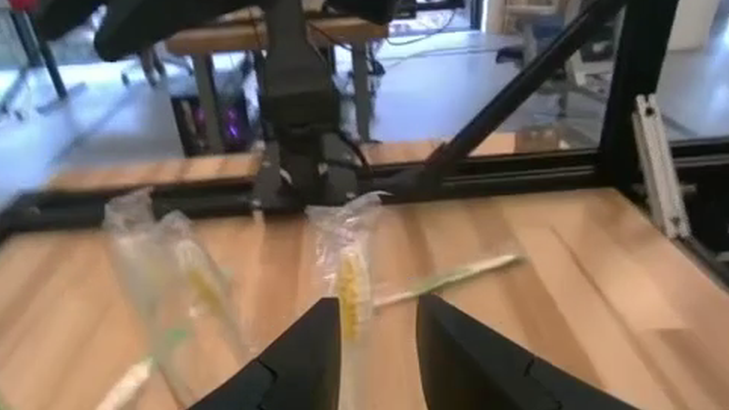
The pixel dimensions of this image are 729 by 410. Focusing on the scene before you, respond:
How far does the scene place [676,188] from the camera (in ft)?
1.658

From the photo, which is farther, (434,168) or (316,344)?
(434,168)

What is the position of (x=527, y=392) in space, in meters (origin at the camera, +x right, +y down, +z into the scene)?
(0.021, 0.025, 0.064)

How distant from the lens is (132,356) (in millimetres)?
381

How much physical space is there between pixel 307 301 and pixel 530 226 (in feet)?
0.817

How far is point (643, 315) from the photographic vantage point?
15.66 inches

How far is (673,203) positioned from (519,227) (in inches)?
5.86

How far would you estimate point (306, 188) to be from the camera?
557mm

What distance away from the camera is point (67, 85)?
13.395 feet

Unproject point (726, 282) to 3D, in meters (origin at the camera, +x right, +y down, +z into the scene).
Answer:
(0.307, 0.066, 0.427)

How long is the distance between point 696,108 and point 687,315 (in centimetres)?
300.6

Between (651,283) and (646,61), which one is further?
(646,61)

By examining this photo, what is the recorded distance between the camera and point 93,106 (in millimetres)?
3675

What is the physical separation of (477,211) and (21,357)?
46.0 cm

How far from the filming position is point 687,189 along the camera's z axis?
1.911 ft

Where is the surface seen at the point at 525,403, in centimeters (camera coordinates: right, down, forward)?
(2.0, 2.5, 6.1)

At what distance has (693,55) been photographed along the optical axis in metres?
3.720

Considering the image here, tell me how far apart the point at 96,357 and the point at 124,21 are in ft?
1.074

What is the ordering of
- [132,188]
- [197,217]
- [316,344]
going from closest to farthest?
[316,344], [197,217], [132,188]

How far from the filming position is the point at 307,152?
55.5 cm

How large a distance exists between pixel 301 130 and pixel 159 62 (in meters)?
3.636

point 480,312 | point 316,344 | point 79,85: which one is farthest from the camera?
point 79,85

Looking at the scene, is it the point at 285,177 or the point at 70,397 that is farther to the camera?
the point at 285,177
